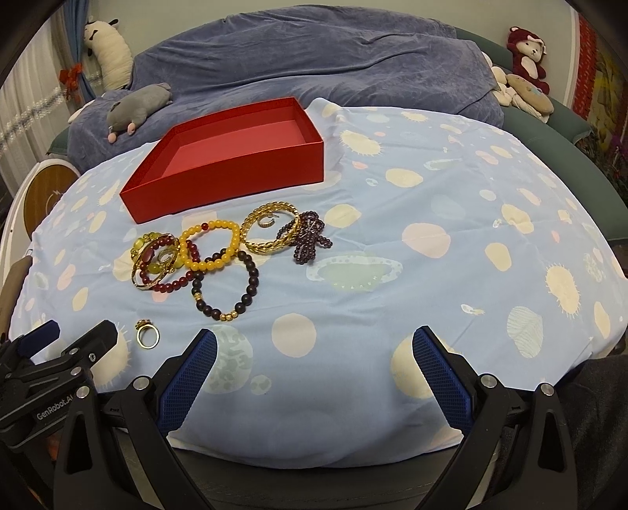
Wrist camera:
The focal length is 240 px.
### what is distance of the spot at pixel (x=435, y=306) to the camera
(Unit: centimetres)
16 centimetres

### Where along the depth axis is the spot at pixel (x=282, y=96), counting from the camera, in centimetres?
78 centimetres

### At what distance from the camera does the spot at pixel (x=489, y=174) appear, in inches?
11 inches

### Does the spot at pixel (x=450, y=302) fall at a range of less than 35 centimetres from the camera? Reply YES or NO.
YES

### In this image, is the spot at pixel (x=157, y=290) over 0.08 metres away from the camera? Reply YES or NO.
YES

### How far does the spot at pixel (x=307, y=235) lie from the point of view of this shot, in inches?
8 inches

